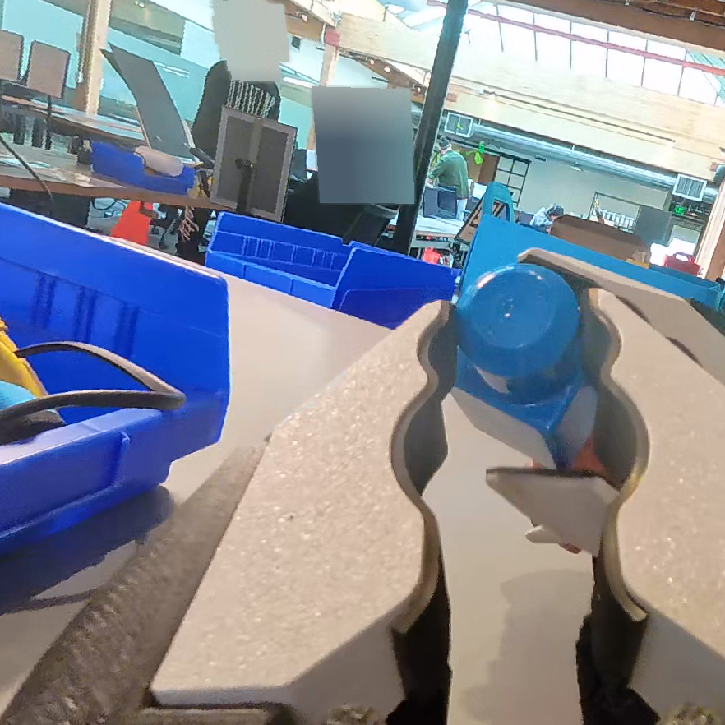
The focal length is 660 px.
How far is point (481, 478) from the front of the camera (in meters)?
0.42

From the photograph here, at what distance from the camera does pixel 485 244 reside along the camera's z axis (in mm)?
998

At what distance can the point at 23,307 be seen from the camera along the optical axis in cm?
37.2

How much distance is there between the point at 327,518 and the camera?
0.277 feet

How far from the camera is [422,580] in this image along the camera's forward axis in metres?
0.07

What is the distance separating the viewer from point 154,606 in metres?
0.08

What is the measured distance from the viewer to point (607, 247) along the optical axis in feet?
3.75

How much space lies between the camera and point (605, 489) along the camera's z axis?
0.514 feet

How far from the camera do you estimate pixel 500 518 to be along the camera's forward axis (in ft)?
1.22
